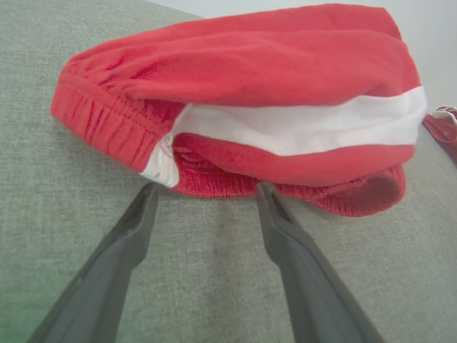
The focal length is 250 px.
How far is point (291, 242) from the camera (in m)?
0.075
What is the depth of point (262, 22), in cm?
13.5
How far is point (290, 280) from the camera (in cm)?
7.2
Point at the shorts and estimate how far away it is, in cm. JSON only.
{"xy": [244, 76], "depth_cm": 8.9}
